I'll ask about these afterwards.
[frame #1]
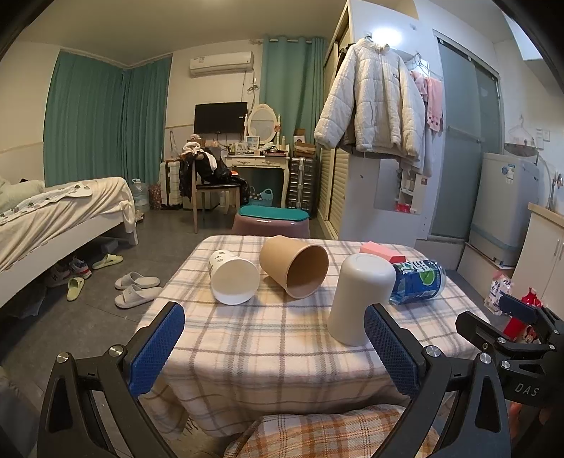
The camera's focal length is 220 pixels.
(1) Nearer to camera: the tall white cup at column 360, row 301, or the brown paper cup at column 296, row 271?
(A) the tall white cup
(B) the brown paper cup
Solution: (A) the tall white cup
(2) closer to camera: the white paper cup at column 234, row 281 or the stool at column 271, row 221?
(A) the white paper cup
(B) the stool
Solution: (A) the white paper cup
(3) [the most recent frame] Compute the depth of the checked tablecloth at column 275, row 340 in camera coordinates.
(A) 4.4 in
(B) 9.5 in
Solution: (B) 9.5 in
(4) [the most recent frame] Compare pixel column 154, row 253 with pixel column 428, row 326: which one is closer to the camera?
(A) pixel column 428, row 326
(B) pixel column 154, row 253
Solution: (A) pixel column 428, row 326
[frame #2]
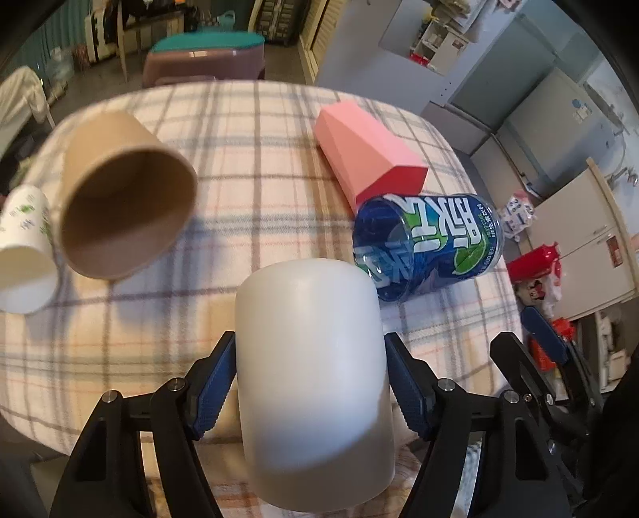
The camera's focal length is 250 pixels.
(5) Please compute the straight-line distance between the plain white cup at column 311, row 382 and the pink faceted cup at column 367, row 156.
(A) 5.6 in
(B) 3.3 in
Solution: (A) 5.6 in
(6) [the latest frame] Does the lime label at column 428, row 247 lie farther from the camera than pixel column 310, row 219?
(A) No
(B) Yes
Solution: (A) No
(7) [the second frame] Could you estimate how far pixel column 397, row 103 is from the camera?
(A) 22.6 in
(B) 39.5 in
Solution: (B) 39.5 in
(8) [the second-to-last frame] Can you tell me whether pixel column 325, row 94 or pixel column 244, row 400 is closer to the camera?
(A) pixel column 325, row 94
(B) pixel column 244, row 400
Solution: (B) pixel column 244, row 400
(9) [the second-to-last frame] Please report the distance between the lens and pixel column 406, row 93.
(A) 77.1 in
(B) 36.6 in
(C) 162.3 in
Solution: (B) 36.6 in
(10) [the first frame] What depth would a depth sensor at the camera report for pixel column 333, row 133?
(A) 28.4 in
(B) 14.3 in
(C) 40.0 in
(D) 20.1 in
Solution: (C) 40.0 in
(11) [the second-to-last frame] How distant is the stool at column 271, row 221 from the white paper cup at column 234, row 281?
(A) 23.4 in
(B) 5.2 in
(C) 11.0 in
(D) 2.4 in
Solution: (A) 23.4 in
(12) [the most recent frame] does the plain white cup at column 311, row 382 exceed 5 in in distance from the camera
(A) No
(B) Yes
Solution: (A) No
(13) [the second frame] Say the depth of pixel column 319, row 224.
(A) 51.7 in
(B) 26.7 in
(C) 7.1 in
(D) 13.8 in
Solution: (C) 7.1 in
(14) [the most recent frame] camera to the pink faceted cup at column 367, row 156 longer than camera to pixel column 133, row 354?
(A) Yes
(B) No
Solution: (A) Yes
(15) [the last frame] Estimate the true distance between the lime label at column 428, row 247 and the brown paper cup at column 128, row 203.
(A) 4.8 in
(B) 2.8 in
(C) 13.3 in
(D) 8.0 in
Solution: (D) 8.0 in
